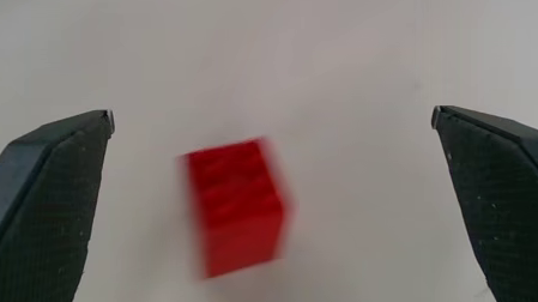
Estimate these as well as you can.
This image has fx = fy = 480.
How much jaw opening does the red cube require, in cm? Answer in JSON.
=> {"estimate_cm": 2.9}
What is the maximum extent of the red cube, in cm? Answer in JSON.
=> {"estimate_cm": 4.4}
